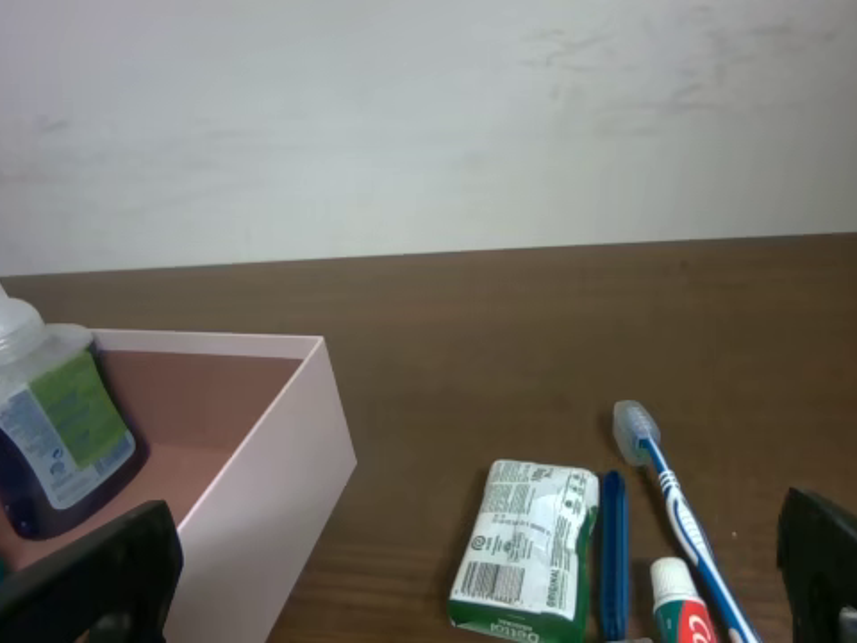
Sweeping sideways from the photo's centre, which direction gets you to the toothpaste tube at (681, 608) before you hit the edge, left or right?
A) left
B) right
B
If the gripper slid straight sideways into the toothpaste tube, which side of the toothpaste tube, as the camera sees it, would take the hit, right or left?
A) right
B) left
B
